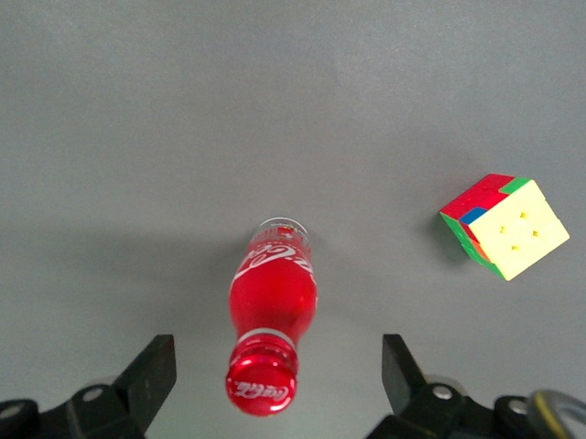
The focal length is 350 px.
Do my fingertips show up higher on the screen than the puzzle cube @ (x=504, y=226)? No.
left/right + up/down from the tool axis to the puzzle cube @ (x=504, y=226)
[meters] The sideways and vertical offset from the gripper's axis to the puzzle cube @ (x=504, y=226) is 0.165 metres right and 0.034 metres up.
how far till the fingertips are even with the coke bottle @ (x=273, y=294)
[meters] The along-axis distance from the fingertips to the coke bottle @ (x=273, y=294) works out to 0.025 metres.
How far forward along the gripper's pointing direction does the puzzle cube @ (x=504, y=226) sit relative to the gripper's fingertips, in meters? The approach depth from the fingertips to the puzzle cube @ (x=504, y=226) is about 0.115 metres.
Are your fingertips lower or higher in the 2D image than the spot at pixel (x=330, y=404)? In the 2D image, the fingertips appear higher than the spot at pixel (x=330, y=404).
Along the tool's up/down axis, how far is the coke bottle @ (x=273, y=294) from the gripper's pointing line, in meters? For the arm to point straight at the coke bottle @ (x=273, y=294), its up/down shift in the gripper's own frame is 0.012 metres up.
